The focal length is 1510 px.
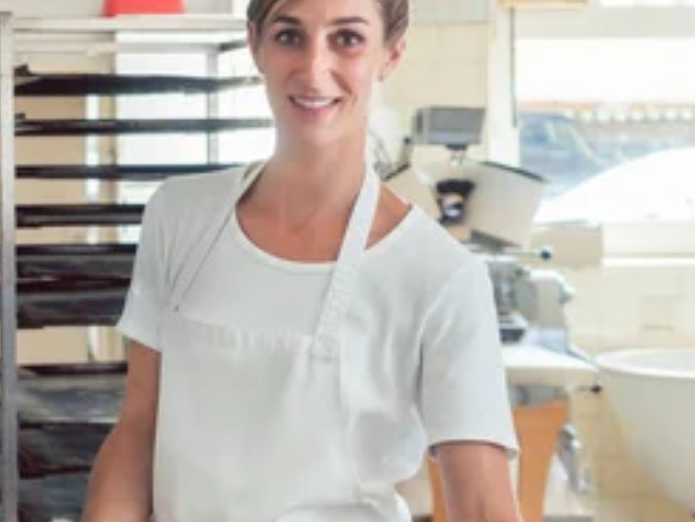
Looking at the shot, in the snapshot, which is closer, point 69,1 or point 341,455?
point 341,455

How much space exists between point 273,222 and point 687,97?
4.50 meters

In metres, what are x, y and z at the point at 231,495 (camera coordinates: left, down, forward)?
(0.15, 0.29, 1.88)

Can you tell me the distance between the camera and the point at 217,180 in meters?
2.01

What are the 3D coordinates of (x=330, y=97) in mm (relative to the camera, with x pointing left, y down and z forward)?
(21, -196, 1819)

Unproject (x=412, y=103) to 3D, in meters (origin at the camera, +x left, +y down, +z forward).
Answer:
(-0.25, -0.60, 5.78)

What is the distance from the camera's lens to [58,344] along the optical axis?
21.5 feet

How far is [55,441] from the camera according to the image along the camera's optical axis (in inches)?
142

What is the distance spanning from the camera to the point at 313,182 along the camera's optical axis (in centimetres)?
191

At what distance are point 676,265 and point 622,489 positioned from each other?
90 centimetres

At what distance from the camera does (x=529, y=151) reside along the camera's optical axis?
19.8 ft

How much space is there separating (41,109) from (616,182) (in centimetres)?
237

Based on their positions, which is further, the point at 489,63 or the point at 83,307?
the point at 489,63

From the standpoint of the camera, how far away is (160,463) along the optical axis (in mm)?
1937

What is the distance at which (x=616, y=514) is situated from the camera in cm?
597

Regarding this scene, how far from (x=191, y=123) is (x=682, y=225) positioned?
9.73 ft

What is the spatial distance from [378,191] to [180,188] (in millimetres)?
280

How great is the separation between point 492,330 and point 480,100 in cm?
405

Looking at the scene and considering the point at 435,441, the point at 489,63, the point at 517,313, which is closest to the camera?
the point at 435,441

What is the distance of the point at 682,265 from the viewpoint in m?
5.96

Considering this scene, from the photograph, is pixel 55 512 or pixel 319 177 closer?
pixel 319 177

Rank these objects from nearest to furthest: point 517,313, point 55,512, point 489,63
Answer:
1. point 55,512
2. point 517,313
3. point 489,63

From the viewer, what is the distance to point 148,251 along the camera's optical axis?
2.01 m
